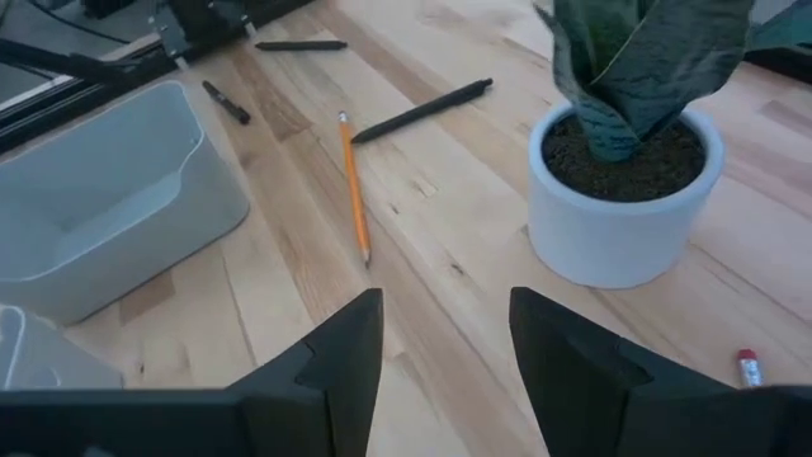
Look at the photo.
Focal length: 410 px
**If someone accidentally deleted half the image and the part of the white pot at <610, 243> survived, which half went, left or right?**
left

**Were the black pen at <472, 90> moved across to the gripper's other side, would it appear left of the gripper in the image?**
yes

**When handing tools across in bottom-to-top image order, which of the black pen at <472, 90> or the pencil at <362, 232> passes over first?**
the pencil

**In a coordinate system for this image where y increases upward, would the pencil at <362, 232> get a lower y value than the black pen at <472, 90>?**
yes

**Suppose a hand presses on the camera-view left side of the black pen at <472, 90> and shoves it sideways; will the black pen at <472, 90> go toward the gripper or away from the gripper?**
away from the gripper

